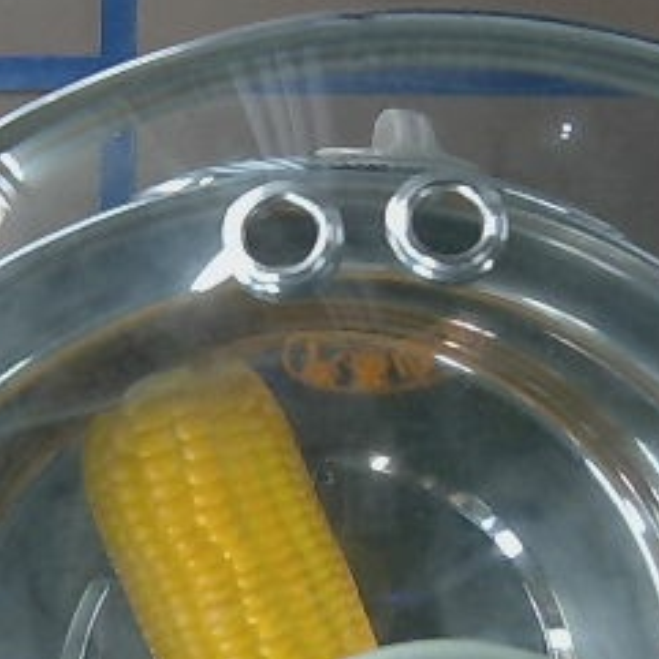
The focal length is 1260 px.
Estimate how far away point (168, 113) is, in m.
0.211
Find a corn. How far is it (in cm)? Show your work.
Position in the image: (228, 564)
Opposite edges: (128, 591), (322, 510)
Apparent size = sqrt((322 - 128)**2 + (591 - 510)**2) = 210 px
Actual size ~ 4.5 cm
Depth = focal length * actual size / apparent size = 1260 * 4.5 / 210 = 27.0 cm
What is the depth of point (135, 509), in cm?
26.6
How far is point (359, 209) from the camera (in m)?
0.224
